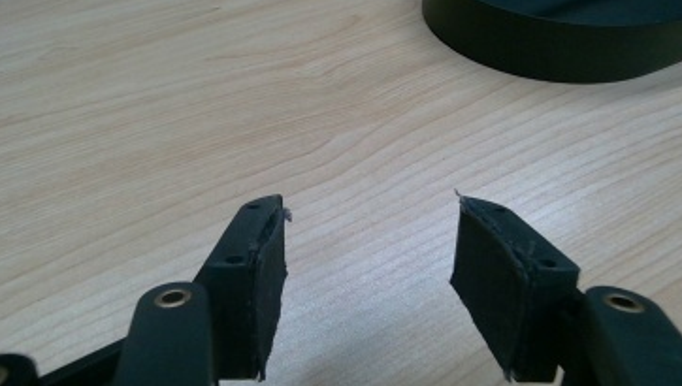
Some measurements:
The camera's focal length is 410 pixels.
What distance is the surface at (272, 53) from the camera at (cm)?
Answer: 23.6 cm
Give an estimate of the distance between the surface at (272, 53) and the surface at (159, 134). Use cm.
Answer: 8.2 cm
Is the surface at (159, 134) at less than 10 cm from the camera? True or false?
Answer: false
